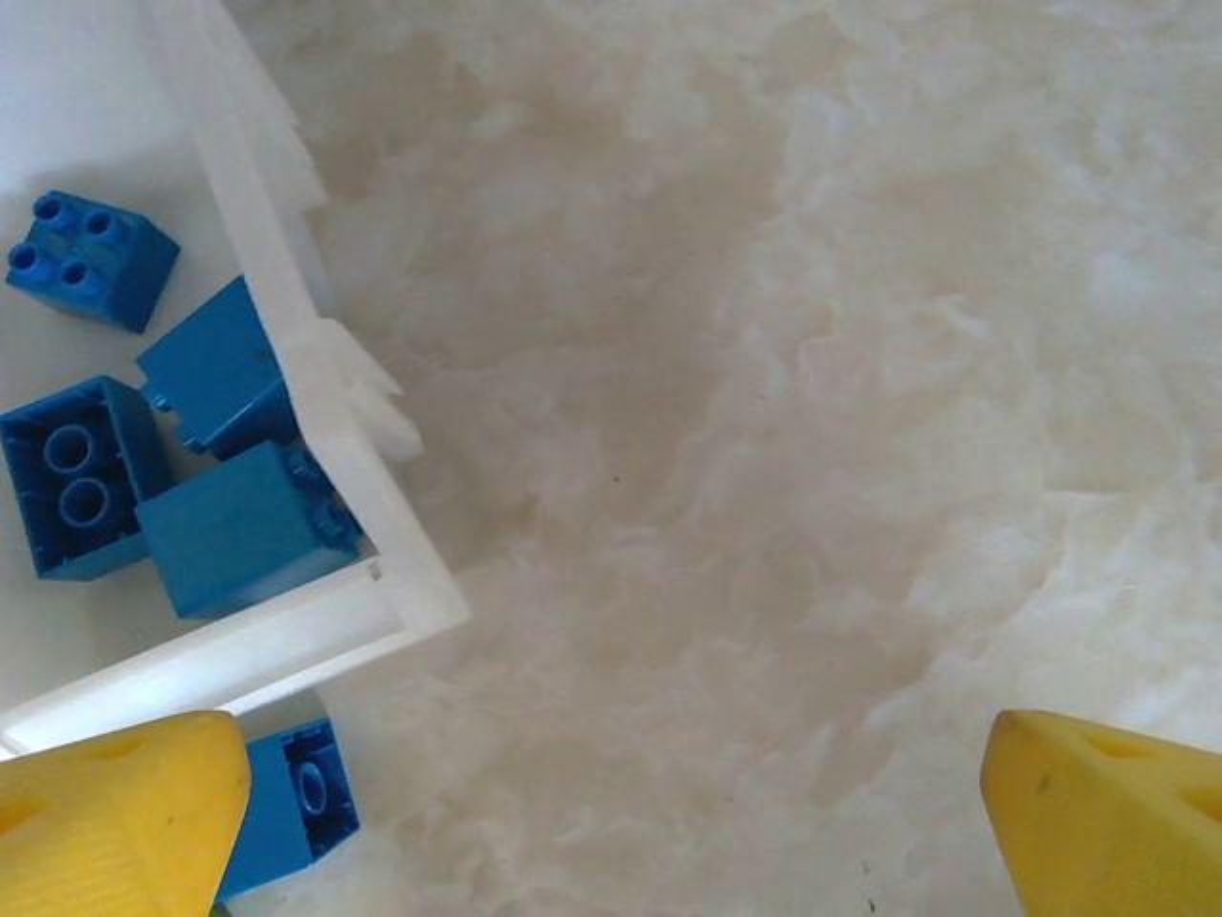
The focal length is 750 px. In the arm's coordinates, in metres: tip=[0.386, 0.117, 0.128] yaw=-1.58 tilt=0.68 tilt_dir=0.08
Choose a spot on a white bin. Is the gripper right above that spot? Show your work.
White bin: pixel (142, 106)
Going straight down, the gripper lands at: (641, 690)
Gap right in the image ≈ -0.139 m
Gap up in the image ≈ 0.162 m
Image right, in the arm's axes = (cos(yaw), sin(yaw)) = (cos(-1.58), sin(-1.58)) = (-0.009, -1.000)
Image up, in the arm's axes = (-sin(yaw), cos(yaw)) = (1.000, -0.009)
Move = gap right × image right + gap up × image up = -0.139 × (-0.009, -1.000) + 0.162 × (1.000, -0.009) = (0.163, 0.138) m
Target = tip + move = (0.386, 0.117) + (0.163, 0.138) = (0.549, 0.255) m
Length of the move = √(0.163² + 0.138²) = 0.214 m
Lined up (within 0.02 m)? 0.214 ≥ 0.02, so no
